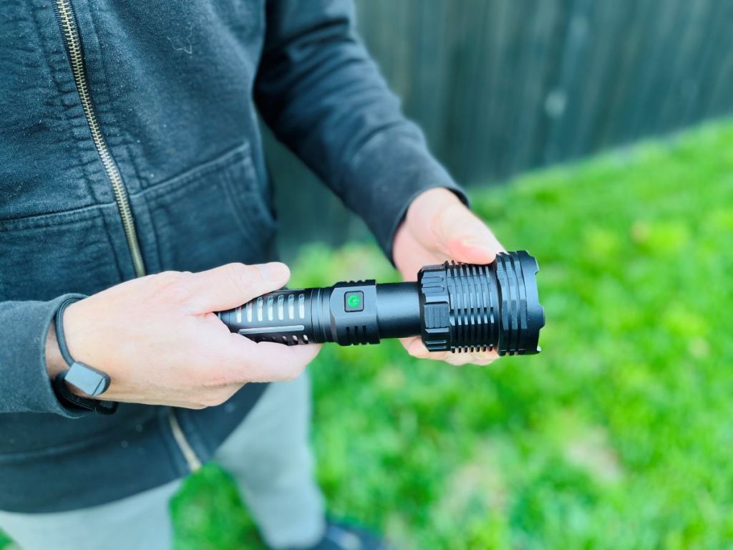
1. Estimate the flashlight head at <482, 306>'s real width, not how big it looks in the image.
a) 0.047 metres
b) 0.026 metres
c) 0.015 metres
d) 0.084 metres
a)
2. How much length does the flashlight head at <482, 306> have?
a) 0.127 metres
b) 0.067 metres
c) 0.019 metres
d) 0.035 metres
b)
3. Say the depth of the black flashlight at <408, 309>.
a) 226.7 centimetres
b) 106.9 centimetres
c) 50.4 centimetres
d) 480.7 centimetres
c)
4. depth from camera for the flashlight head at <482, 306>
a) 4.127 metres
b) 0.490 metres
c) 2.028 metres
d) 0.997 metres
b)
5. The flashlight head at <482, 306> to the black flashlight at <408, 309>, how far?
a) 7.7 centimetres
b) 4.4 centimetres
b)
